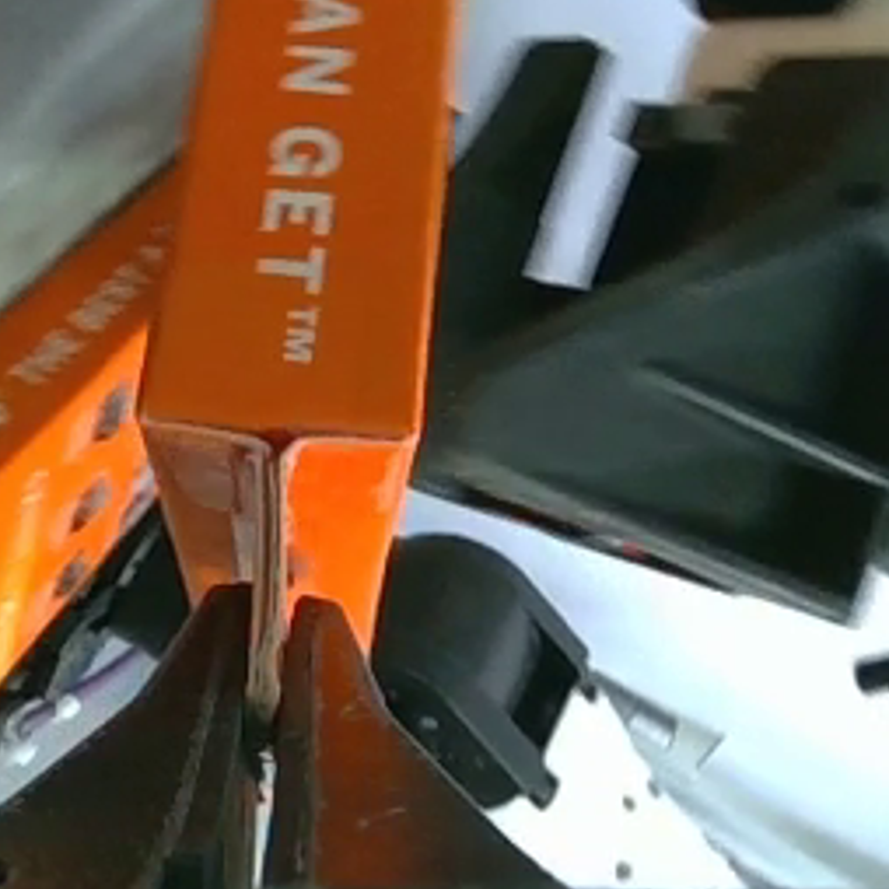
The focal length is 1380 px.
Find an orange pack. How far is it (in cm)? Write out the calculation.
Position in the image: (299, 292)
Edge pixels: (192, 137), (446, 164)
Size in pixels = √((446 - 192)² + (164 - 137)²) = 255 px
Physical size ≈ 2.3 cm
Depth = focal length · physical size / size in pixels = 1380 · 2.3 / 255 = 12.4 cm
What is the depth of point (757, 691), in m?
0.795
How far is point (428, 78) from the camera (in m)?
0.129
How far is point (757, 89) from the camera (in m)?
0.264
